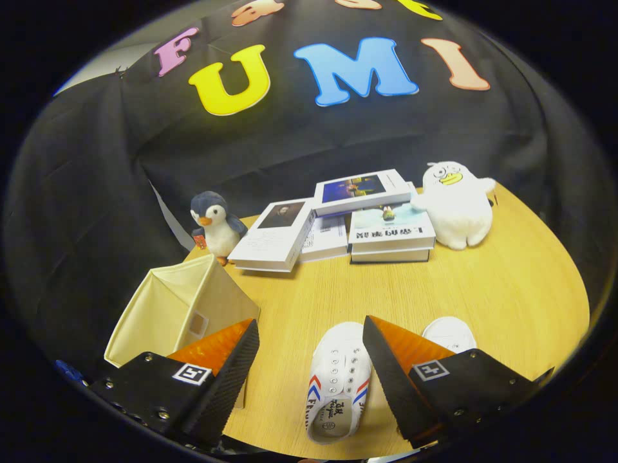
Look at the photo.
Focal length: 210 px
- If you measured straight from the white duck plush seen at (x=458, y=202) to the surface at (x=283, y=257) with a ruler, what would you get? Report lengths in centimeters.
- I'd say 36.8 cm.
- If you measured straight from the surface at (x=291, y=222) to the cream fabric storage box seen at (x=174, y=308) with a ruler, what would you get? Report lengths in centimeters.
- I'd say 37.3 cm.
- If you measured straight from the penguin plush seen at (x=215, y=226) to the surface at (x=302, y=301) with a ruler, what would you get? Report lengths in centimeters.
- I'd say 32.9 cm.
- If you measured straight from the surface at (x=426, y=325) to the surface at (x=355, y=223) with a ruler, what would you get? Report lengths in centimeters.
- I'd say 27.0 cm.
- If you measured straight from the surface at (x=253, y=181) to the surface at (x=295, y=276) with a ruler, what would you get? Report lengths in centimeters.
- I'd say 54.0 cm.
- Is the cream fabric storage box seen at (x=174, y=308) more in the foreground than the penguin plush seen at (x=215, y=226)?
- Yes.
